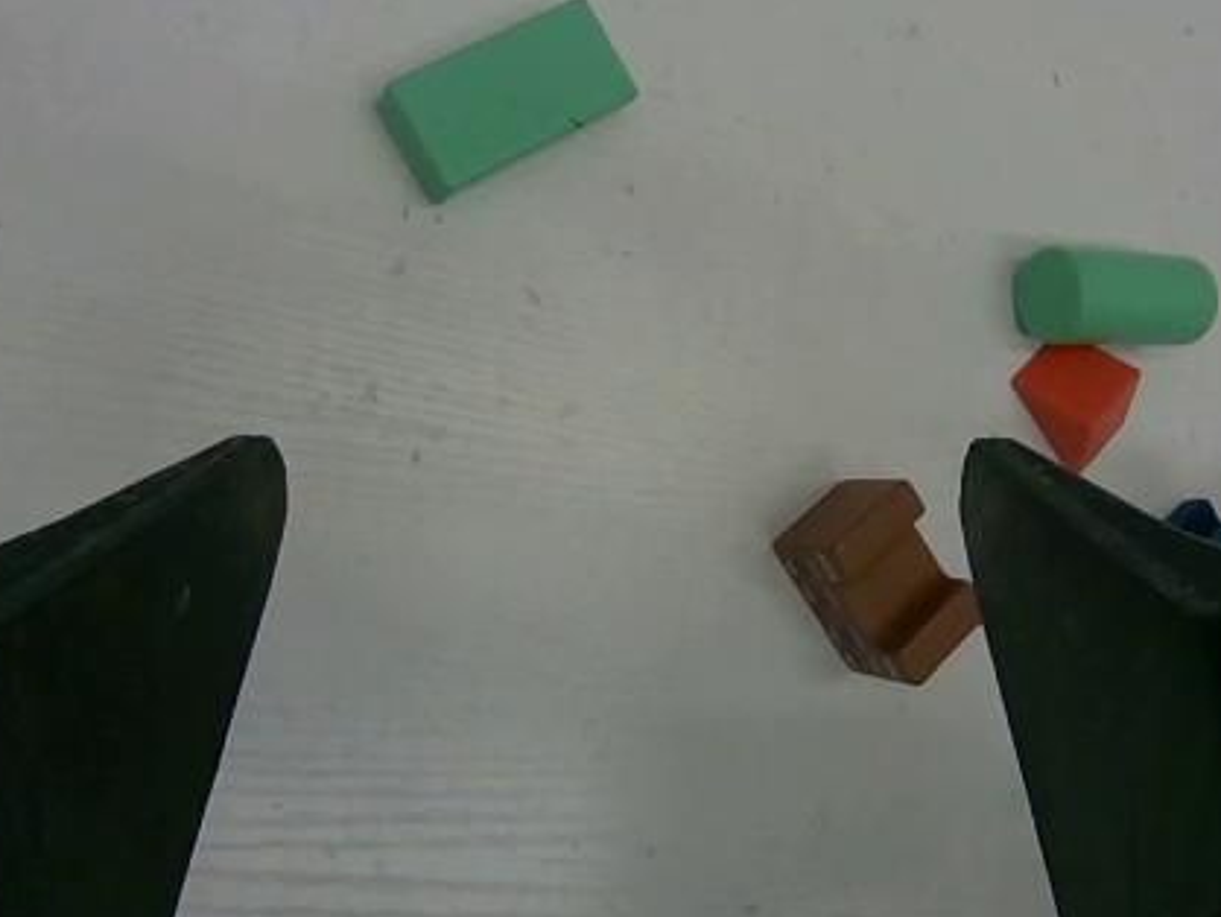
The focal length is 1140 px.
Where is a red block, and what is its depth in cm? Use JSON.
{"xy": [1076, 392], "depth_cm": 34.8}
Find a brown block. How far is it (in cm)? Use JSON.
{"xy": [854, 524], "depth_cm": 29.0}
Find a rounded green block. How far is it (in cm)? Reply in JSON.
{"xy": [1076, 293], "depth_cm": 33.6}
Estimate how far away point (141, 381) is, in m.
0.25
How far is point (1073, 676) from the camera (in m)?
0.11
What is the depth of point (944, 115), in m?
0.36
